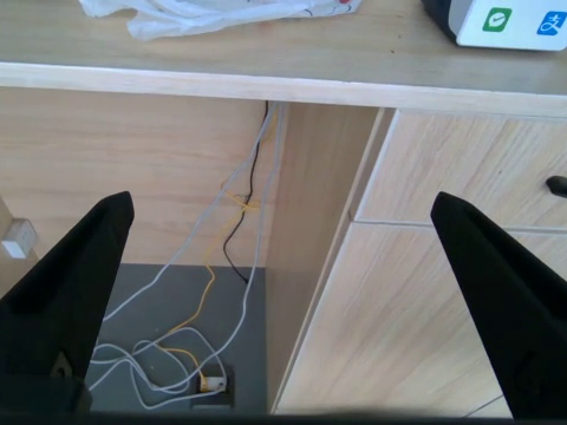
So how far away from us is the surface at (x=128, y=67) in this picture, in centimetres? Digits only.
27
What distance is the surface at (x=307, y=64) from the camera at, in centimetres? Digits only.
29
Distance of the surface at (x=343, y=190) from the lens, in centimetres? Digits only.
41
